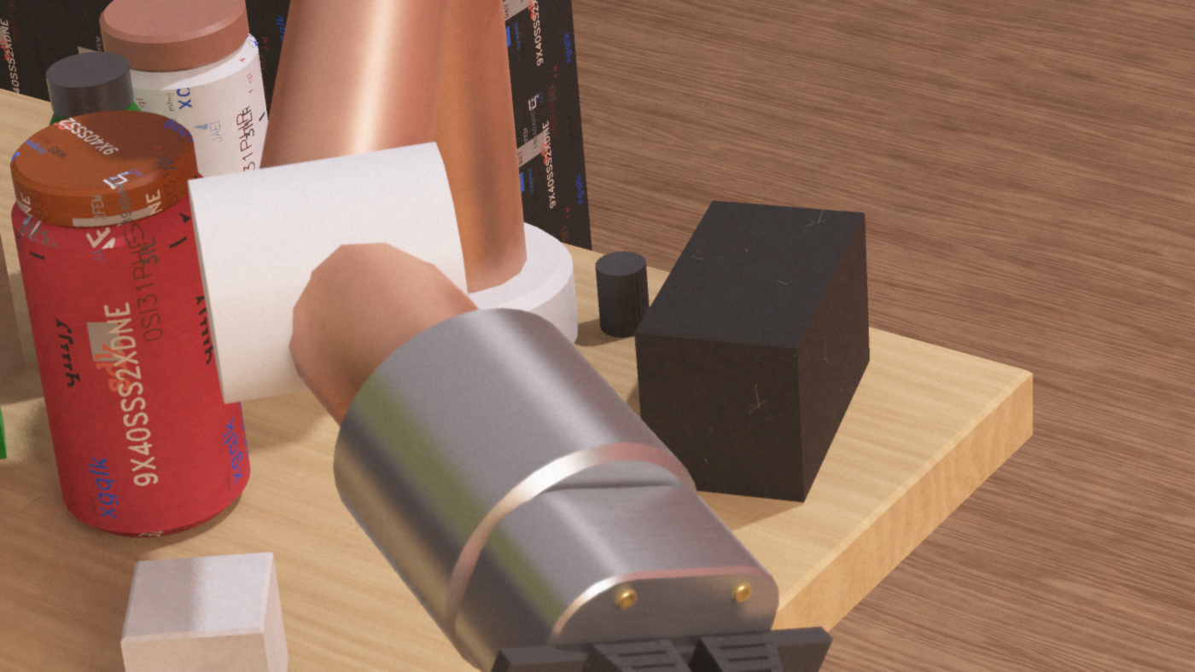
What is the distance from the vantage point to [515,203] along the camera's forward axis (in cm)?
116.2

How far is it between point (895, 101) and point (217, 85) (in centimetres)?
208.1

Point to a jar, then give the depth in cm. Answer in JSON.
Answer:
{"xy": [125, 324], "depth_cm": 105.2}

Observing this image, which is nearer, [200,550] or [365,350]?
[365,350]

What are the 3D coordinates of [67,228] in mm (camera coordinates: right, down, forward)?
(-172, -35, 1041)

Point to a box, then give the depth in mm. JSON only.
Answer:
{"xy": [757, 346], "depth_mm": 1063}

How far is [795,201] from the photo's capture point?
3055 millimetres

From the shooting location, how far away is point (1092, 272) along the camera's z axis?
289.5cm

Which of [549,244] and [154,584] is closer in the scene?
[154,584]

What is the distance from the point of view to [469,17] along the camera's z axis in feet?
3.647

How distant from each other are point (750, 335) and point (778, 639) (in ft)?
1.036

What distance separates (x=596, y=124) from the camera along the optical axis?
3229 mm

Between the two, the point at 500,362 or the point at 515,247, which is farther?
the point at 515,247

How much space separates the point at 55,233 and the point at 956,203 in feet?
6.738

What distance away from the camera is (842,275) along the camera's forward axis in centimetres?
111.2

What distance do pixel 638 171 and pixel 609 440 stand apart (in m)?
2.384

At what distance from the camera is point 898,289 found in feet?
9.494

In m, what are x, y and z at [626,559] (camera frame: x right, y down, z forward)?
(0.007, 0.051, 0.731)

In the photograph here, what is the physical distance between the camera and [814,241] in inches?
44.11
